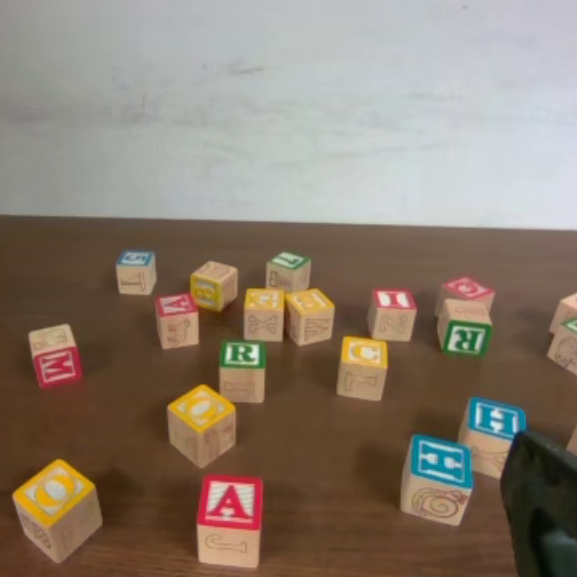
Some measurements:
> In 'from the camera, the block seen at (56, 497) is on the ___ of the cube seen at (436, 486)', which option is incorrect, right or left?
1. right
2. left
1. right
> Assuming grippers parked at each side edge of the image and the closer one picks things up, will the left gripper pick up the block seen at (56, 497)?
1. yes
2. no
1. yes
> From the camera's view, does the cube seen at (436, 486) add to the count of things on the gripper's left side?
1. yes
2. no
2. no
